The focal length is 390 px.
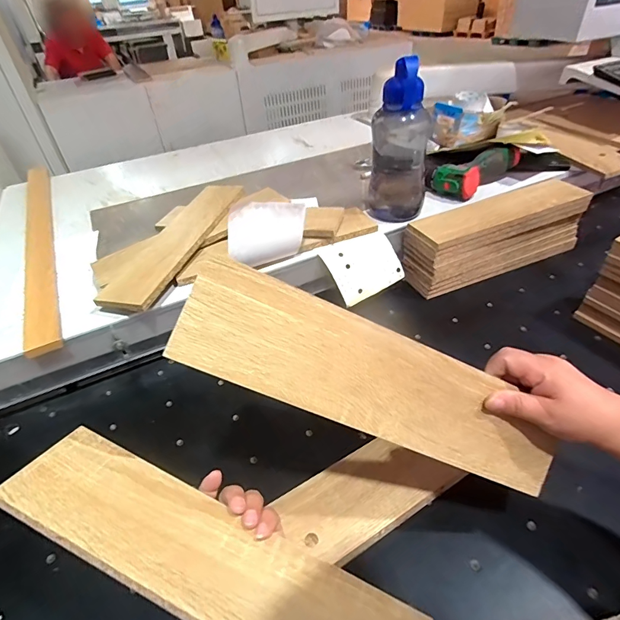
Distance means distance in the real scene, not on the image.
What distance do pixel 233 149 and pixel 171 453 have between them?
33.18 inches

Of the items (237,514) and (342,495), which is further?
(342,495)

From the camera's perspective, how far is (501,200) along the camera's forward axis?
783 mm

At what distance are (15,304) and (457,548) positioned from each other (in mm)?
716

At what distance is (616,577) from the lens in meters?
0.40

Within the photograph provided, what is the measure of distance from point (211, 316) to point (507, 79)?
4.349ft

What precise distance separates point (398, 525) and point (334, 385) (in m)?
0.22

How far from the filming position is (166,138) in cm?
206.4

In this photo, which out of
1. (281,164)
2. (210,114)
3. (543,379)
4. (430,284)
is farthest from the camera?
(210,114)

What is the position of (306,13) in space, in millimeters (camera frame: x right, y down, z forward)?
(-20, -1786, 2376)

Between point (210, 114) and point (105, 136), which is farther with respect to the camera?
point (210, 114)

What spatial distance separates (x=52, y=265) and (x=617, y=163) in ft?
3.81

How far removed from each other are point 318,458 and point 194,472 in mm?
163

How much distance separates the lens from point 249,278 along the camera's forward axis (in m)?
0.32

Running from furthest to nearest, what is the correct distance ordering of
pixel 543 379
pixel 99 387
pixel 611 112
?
pixel 611 112 → pixel 99 387 → pixel 543 379

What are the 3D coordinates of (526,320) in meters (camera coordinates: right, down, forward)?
(0.383, 0.018, 0.696)

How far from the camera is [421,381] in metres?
0.35

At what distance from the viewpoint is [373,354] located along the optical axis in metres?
0.34

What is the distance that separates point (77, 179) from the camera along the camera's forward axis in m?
1.00

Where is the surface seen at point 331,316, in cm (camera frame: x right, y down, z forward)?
(1.8, 0.6, 33.3)

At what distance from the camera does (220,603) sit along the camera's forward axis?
302 millimetres

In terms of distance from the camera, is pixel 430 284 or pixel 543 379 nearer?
pixel 543 379

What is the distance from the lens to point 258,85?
7.201 ft
